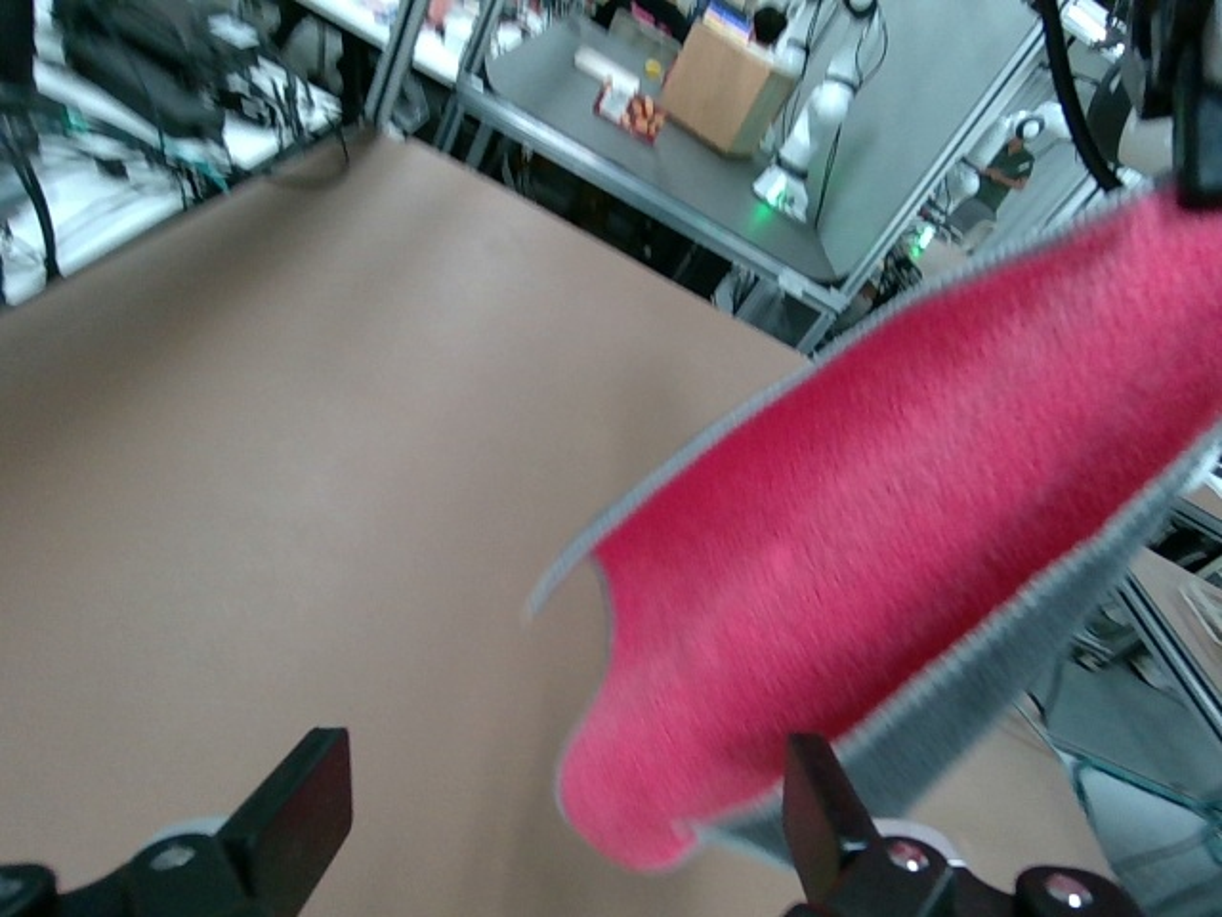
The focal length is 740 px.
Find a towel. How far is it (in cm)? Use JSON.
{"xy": [867, 554], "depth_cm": 20.8}
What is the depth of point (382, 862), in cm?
45.5
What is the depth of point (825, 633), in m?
0.217
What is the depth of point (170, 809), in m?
0.421
